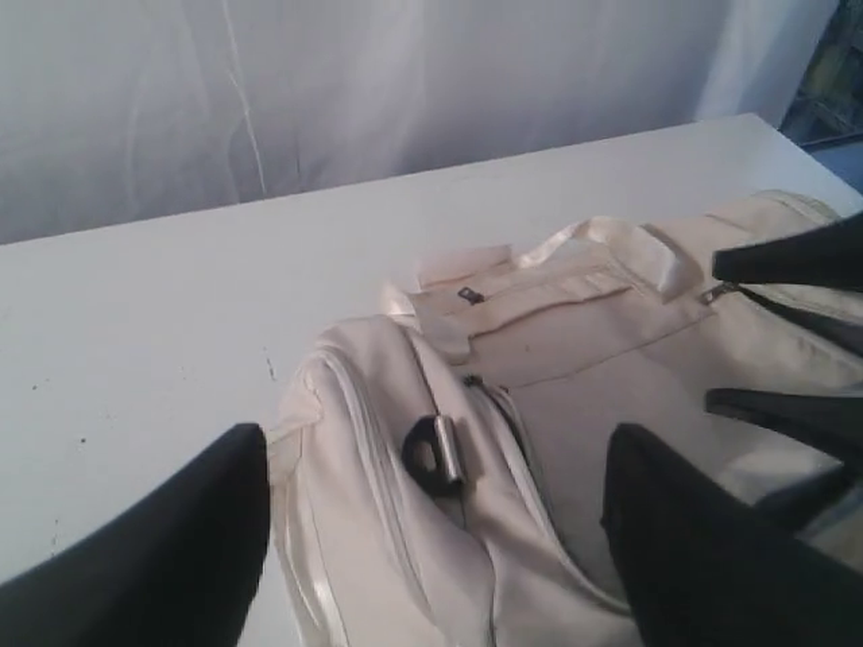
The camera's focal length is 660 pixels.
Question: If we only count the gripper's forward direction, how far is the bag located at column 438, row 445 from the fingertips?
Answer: The bag located at column 438, row 445 is 0.202 m ahead.

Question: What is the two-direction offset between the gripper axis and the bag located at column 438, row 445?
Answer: Shift 0.003 m to the right and 0.128 m down.

